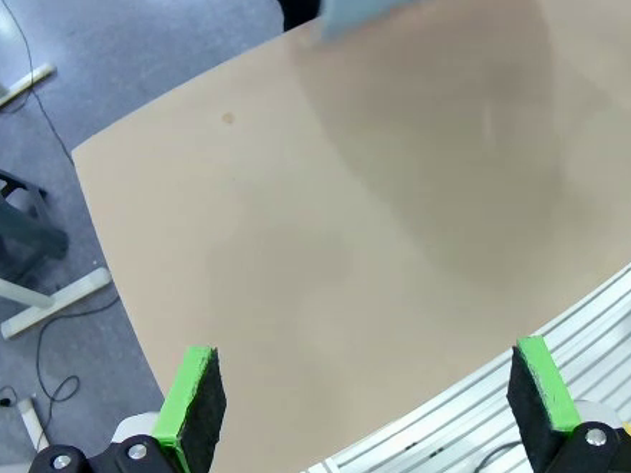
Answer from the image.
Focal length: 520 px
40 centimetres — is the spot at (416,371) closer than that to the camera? No
